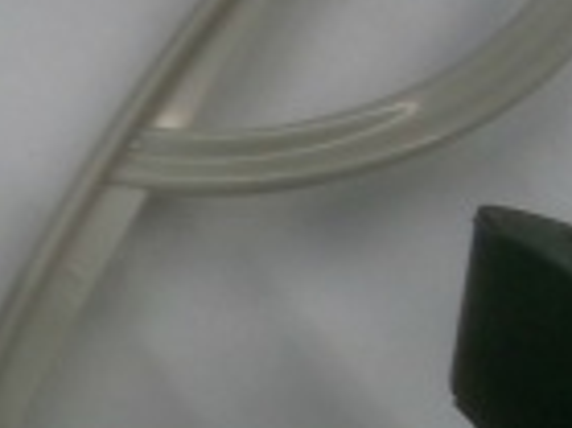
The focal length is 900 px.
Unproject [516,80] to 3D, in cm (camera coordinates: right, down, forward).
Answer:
(3.2, -2.0, 14.1)

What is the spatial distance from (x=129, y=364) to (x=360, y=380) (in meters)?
0.033

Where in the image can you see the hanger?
(442, 88)

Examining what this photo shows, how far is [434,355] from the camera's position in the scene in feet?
0.456

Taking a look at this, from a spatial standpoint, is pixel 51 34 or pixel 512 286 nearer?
pixel 512 286

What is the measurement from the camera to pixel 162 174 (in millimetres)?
127

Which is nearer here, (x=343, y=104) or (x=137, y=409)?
(x=137, y=409)

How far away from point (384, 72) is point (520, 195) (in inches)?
1.12

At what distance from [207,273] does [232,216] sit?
1.0 centimetres

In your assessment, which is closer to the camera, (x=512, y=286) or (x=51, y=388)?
(x=512, y=286)

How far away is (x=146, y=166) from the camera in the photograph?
0.128 meters

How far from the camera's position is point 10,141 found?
137 mm

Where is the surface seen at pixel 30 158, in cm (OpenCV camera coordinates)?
(-4.0, -0.9, 13.7)

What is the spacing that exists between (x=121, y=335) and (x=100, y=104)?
3.8 cm

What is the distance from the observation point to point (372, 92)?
0.498 ft

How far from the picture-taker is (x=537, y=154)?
0.504 ft

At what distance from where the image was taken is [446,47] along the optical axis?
15.7 centimetres

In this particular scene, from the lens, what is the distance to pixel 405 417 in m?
0.135
